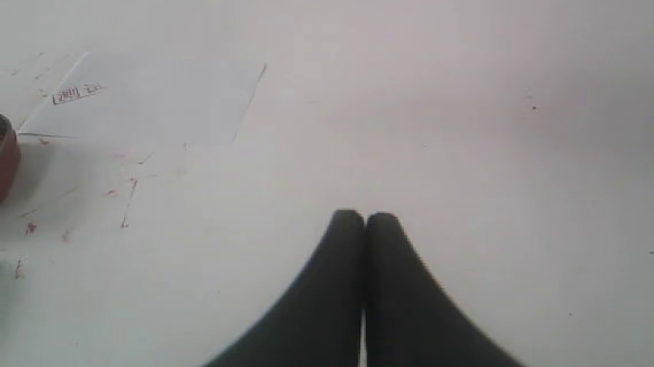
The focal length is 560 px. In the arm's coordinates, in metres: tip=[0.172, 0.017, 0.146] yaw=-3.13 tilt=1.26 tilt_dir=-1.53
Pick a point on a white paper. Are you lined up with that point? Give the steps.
White paper: at (148, 96)
Going straight down, the gripper lands: below the image
Gap right in the image ≈ -0.182 m
Gap up in the image ≈ 0.283 m
Image right, in the arm's axes = (cos(yaw), sin(yaw)) = (cos(-3.13), sin(-3.13)) = (-1.000, -0.012)
Image up, in the arm's axes = (-sin(yaw), cos(yaw)) = (0.012, -1.000)
Move = gap right · image right + gap up · image up = -0.182 · (-1.000, -0.012) + 0.283 · (0.012, -1.000) = (0.185, -0.281) m
New position = tip + move = (0.172, 0.017) + (0.185, -0.281) = (0.357, -0.264) m
Distance to move = √(0.185² + (-0.281)²) = 0.336 m
Lined up (within 0.02 m)? 0.336 ≥ 0.02, so no
